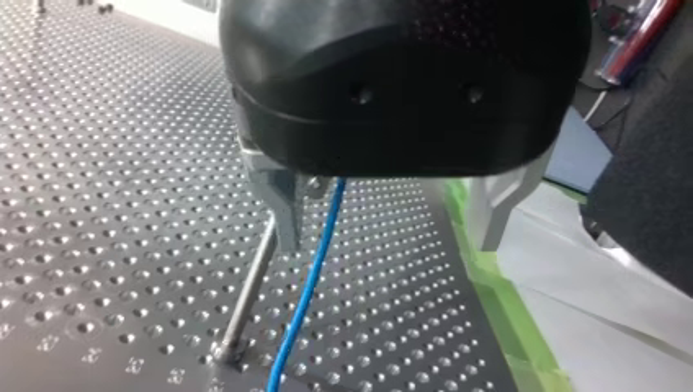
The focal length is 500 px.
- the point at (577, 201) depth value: 90.1 centimeters.
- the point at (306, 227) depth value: 41.3 centimeters.
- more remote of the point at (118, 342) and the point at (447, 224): The point at (447, 224).
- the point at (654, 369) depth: 44.5 centimeters.
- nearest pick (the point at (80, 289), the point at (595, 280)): The point at (80, 289).
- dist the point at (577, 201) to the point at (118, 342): 84.2 centimeters.
